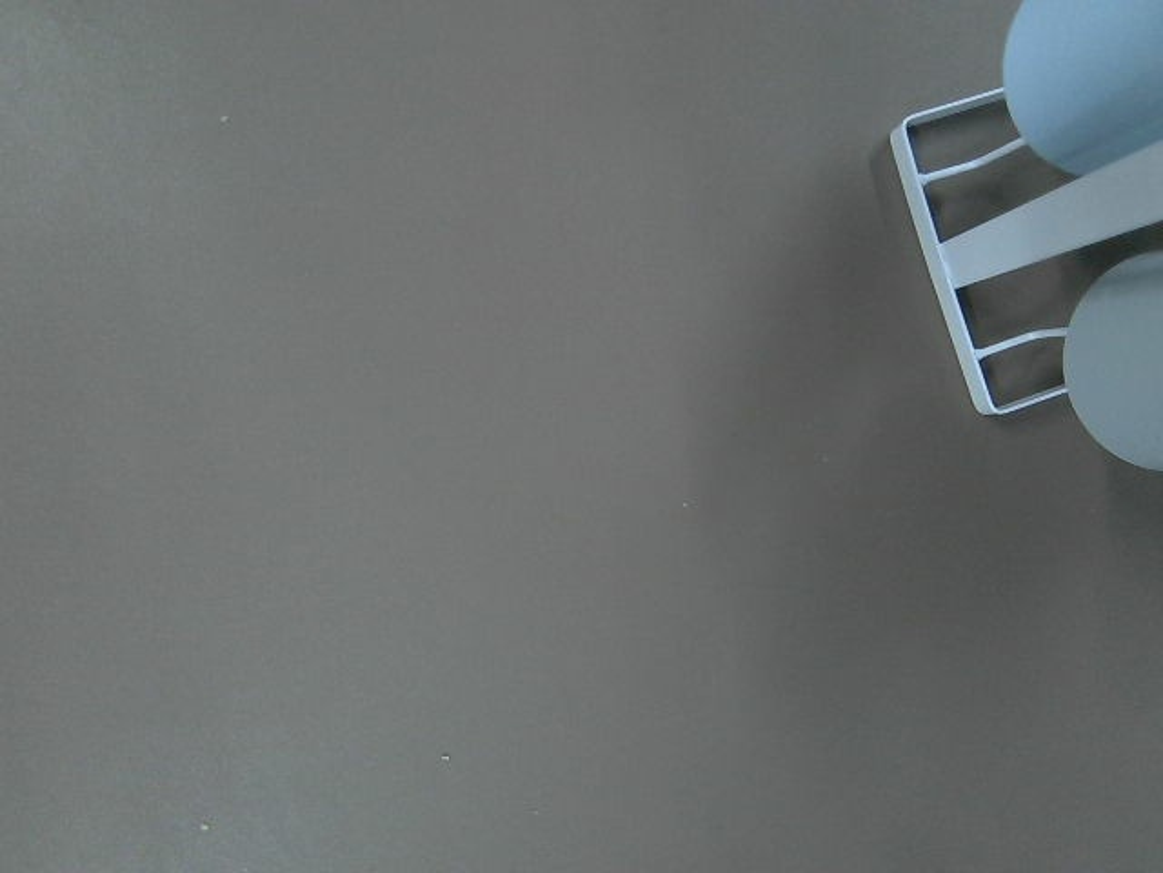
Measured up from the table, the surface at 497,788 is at 0 centimeters.
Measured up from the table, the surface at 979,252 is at 3 centimeters.
